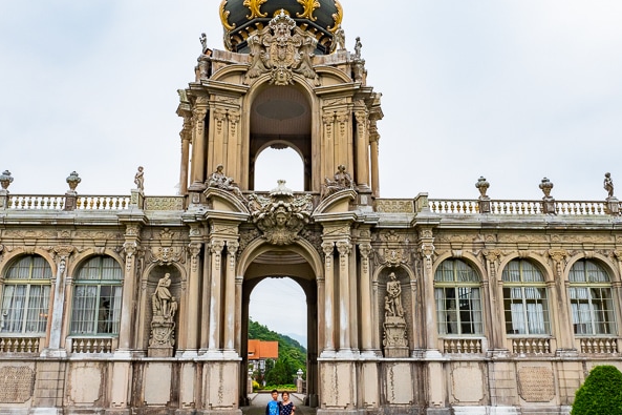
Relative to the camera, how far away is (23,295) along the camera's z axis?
22648 millimetres

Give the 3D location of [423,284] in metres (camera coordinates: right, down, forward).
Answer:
(4.50, 3.07, 23.08)

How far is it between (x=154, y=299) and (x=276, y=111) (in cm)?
1089

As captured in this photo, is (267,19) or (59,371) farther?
(267,19)

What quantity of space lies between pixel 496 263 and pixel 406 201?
449 centimetres

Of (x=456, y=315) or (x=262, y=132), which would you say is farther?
(x=262, y=132)

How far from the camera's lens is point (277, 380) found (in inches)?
1812

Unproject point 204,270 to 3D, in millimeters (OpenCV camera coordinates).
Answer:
(-4195, 2460, 22365)

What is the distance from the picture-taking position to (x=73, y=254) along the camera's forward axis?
22.8m

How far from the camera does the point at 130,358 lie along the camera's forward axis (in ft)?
69.8

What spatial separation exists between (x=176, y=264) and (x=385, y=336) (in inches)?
344

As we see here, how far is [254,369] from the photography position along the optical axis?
5534cm

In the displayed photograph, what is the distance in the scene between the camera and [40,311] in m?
22.5

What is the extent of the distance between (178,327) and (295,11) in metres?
16.1

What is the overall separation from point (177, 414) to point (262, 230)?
749 cm

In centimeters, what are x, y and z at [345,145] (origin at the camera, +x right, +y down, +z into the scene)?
(146, -262, 2426)

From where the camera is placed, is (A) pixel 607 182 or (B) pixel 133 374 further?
(A) pixel 607 182

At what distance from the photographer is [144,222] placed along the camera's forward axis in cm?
2260

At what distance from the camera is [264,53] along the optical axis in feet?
81.8

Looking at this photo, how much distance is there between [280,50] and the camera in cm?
2481

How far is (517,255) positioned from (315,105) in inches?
418
